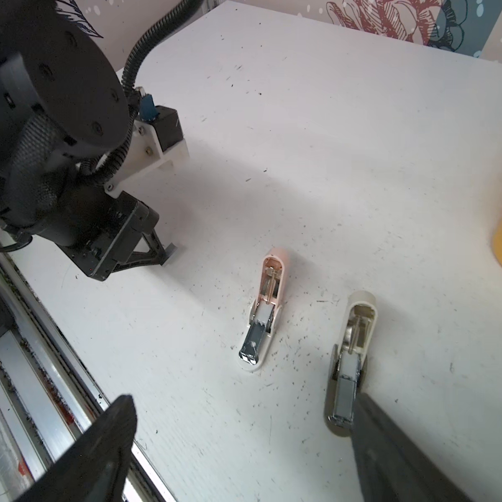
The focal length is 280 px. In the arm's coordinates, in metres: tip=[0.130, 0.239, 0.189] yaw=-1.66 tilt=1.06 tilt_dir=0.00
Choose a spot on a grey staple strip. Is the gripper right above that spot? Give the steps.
Grey staple strip: pixel (172, 249)
Where the gripper would land: (273, 430)
Error right in the picture: about -0.114 m
Error up in the picture: about 0.181 m
Picture right, in the arm's axes = (cos(yaw), sin(yaw)) = (cos(-1.66), sin(-1.66)) = (-0.089, -0.996)
Picture up, in the arm's axes = (-sin(yaw), cos(yaw)) = (0.996, -0.089)
Move = error right * picture right + error up * picture up = -0.114 * (-0.089, -0.996) + 0.181 * (0.996, -0.089) = (0.190, 0.097) m
Target = tip + move = (0.130, 0.239) + (0.190, 0.097) = (0.320, 0.336) m
Distance to move = sqrt(0.190^2 + 0.097^2) = 0.213 m
Lined up (within 0.02 m)? 0.213 >= 0.02, so no
